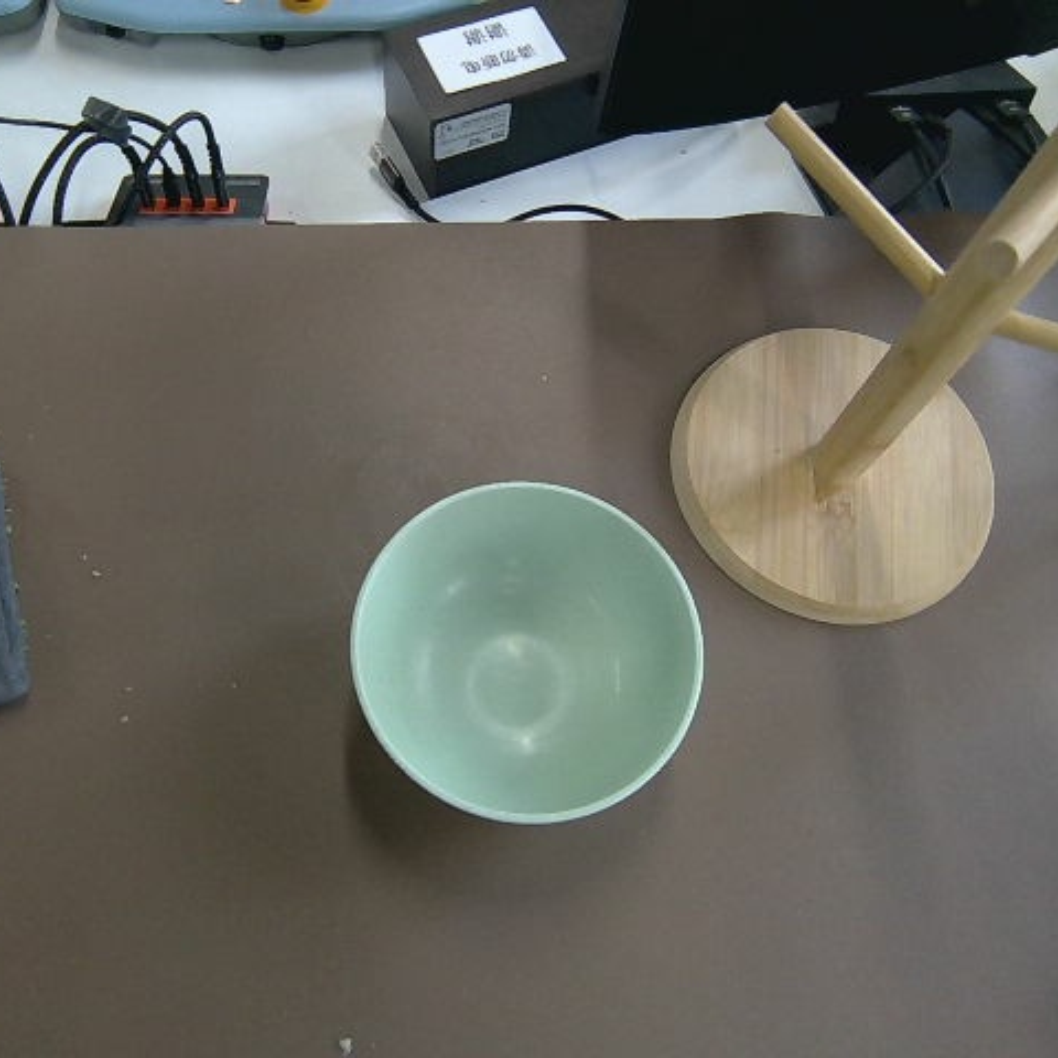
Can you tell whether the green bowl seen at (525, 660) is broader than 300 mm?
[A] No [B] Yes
A
